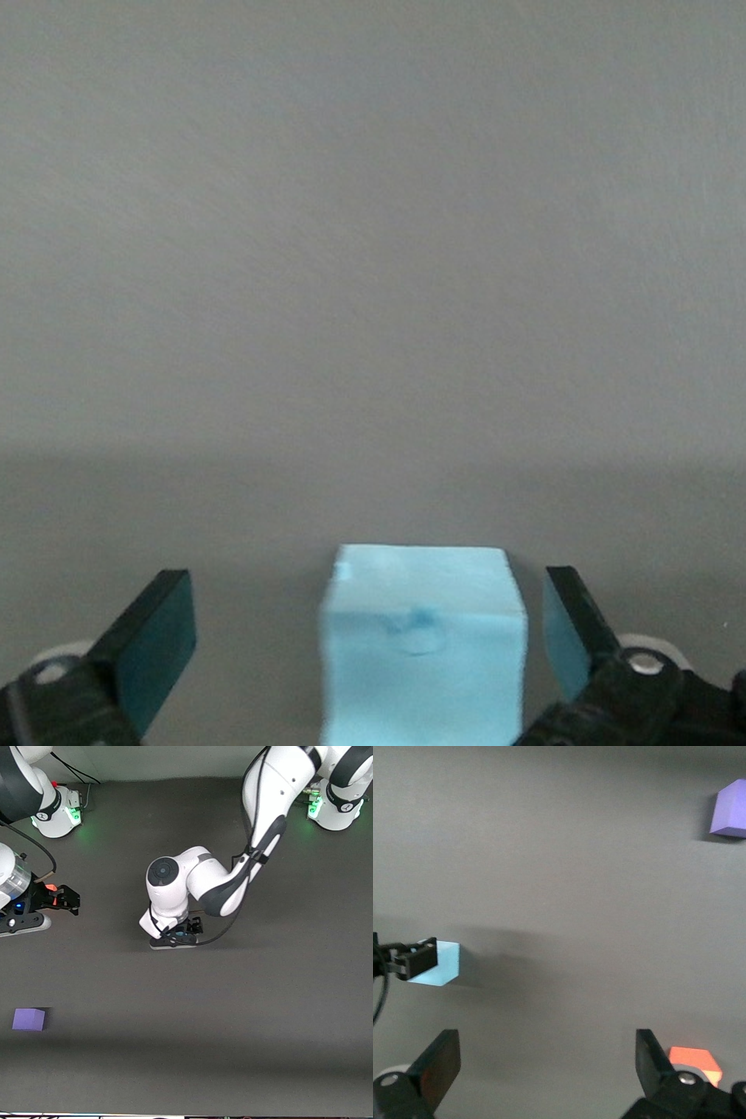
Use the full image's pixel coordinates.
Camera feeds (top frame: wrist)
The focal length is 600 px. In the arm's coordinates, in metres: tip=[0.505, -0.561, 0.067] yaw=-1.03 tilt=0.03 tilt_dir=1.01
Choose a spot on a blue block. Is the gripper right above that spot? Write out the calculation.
Blue block: at (420, 641)
Going straight down, the gripper lands at: (386, 527)
Gap right in the picture ≈ 0.013 m
Gap up in the picture ≈ -0.021 m
Picture right, in the arm's axes = (cos(yaw), sin(yaw)) = (cos(-1.03), sin(-1.03)) = (0.515, -0.857)
Picture up, in the arm's axes = (-sin(yaw), cos(yaw)) = (0.857, 0.515)
Move = gap right · picture right + gap up · picture up = 0.013 · (0.515, -0.857) + (-0.021) · (0.857, 0.515) = (-0.011, -0.022) m
Goal = tip + move = (0.505, -0.561) + (-0.011, -0.022) = (0.494, -0.583) m
Length of the move = √((-0.011)² + (-0.022)²) = 0.025 m
Lined up (within 0.02 m)? 0.025 ≥ 0.02, so no
